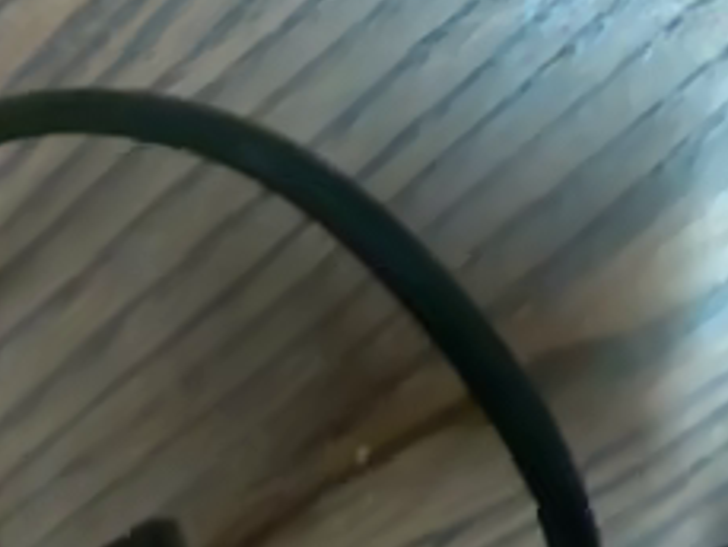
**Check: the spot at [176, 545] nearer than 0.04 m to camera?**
No

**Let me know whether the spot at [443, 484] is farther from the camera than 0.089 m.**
Yes

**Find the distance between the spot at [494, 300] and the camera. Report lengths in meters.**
0.14 m

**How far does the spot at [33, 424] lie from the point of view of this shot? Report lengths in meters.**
0.15 m

